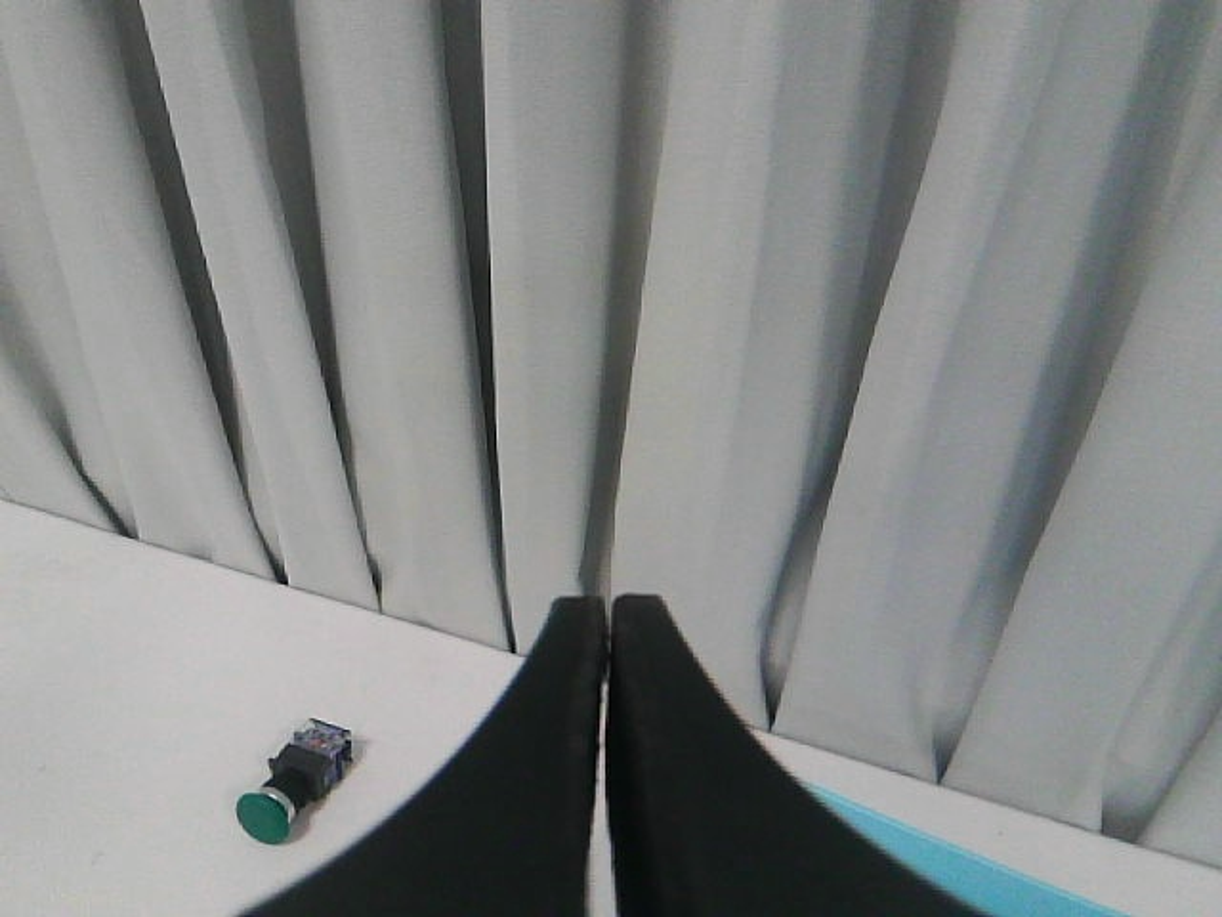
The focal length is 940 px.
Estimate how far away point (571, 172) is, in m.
0.50
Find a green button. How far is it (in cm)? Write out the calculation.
Pixel: (264, 820)
Edges: (239, 818), (287, 818)
Span in the image = 287 - 239 = 48 px
Actual span ≈ 3.1 cm
Depth = focal length × actual span / span in the image = 940 × 3.1 / 48 = 60.7 cm
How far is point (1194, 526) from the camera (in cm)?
47.0
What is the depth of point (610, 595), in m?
0.66
